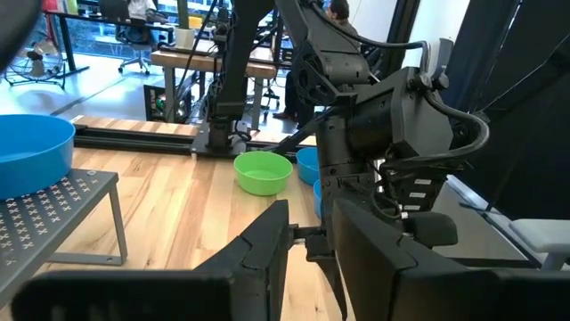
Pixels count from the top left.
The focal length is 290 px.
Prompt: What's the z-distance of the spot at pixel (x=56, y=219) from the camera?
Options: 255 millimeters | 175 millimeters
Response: 255 millimeters

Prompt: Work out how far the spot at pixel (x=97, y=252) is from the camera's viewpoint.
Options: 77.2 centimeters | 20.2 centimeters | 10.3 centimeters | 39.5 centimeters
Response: 39.5 centimeters

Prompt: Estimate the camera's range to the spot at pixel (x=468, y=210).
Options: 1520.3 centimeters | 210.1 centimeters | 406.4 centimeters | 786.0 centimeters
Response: 210.1 centimeters

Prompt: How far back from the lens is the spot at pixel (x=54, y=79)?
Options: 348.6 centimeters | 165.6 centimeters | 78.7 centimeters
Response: 348.6 centimeters

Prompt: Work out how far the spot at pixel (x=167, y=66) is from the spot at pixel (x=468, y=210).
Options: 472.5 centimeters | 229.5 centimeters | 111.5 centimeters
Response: 229.5 centimeters

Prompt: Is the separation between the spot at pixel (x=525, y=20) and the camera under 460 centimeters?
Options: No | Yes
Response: Yes

